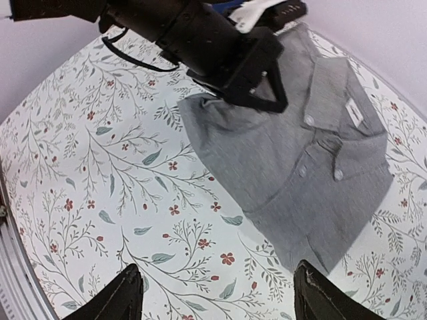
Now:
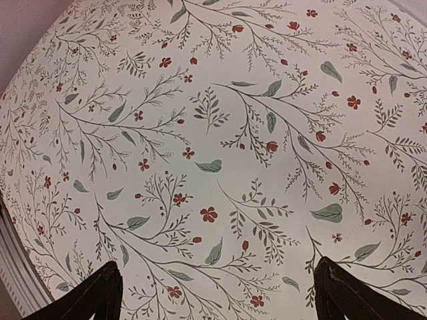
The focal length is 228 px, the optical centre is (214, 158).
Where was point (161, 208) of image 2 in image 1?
[186, 249]
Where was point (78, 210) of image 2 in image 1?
[101, 238]
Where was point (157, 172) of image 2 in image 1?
[186, 218]
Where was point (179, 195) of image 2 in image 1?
[204, 240]
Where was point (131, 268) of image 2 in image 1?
[150, 296]
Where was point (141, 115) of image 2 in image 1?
[175, 166]
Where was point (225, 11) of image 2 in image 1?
hidden
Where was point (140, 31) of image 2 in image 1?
[179, 83]
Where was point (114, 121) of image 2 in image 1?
[148, 165]
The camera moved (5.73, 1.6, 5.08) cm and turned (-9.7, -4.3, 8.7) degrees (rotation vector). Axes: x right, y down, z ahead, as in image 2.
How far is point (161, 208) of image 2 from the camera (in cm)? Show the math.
Match in image 1: (186, 249)
Lens distortion: too large to triangulate
Depth: about 23.7 cm
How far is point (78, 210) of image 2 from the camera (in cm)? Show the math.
Match in image 1: (101, 238)
Lens distortion: too large to triangulate
Depth: about 26.0 cm
